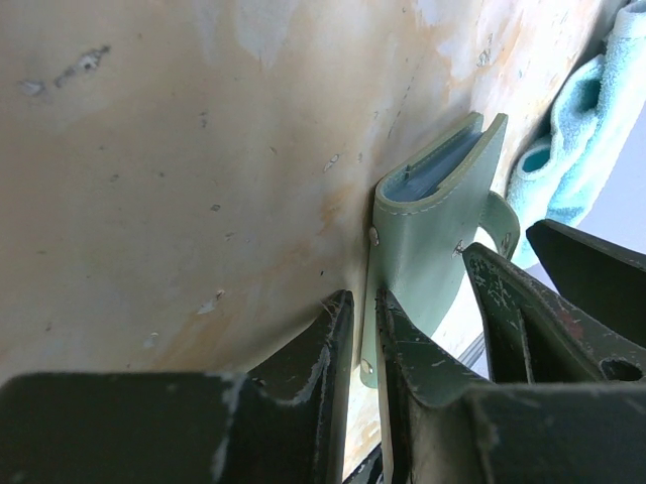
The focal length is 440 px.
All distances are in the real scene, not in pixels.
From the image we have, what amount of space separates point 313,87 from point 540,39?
0.17 m

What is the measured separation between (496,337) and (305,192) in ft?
0.33

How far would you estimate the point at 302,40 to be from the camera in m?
0.08

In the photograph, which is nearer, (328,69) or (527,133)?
(328,69)

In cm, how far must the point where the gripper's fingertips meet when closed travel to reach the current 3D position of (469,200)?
5.5

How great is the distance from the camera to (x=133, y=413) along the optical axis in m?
0.03

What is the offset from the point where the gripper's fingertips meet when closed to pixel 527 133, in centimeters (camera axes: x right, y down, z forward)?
(11.6, -8.8, 11.6)

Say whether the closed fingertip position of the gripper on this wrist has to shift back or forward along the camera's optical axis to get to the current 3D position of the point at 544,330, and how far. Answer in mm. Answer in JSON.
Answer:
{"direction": "back", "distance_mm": 19}

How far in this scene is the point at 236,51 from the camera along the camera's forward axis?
7.2 cm

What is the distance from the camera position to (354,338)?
0.574 feet

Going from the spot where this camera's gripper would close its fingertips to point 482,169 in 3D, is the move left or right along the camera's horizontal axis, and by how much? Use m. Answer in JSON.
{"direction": "right", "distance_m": 0.046}

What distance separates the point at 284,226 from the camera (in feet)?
0.34

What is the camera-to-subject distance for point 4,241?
5.8 cm

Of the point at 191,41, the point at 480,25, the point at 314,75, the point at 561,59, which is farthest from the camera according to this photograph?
the point at 561,59

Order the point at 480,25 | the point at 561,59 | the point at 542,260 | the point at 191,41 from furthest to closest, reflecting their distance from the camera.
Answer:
1. the point at 561,59
2. the point at 542,260
3. the point at 480,25
4. the point at 191,41

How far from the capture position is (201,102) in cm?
7.1

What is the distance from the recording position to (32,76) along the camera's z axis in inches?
2.06

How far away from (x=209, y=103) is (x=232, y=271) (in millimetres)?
38

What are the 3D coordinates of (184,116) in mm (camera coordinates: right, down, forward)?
(-21, -20, 70)

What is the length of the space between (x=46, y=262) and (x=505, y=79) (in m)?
0.18

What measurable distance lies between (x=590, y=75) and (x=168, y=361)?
0.33 m

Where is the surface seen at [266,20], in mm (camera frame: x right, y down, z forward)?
(-9, -37, 74)

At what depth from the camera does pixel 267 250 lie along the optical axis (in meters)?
0.10

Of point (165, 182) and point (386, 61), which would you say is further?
point (386, 61)

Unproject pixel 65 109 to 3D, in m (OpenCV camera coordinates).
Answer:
(-0.032, -0.016, 0.056)

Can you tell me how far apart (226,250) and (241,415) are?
5.7 centimetres

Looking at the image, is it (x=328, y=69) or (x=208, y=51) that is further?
(x=328, y=69)
